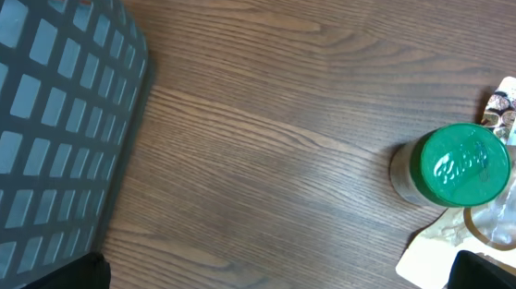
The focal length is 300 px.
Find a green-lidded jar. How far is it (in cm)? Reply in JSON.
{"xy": [449, 168], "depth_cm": 22.7}
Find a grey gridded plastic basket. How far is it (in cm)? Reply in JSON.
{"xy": [63, 74], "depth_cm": 20.4}
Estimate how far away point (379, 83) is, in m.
0.326
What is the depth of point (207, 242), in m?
0.326
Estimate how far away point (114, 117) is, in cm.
27.7
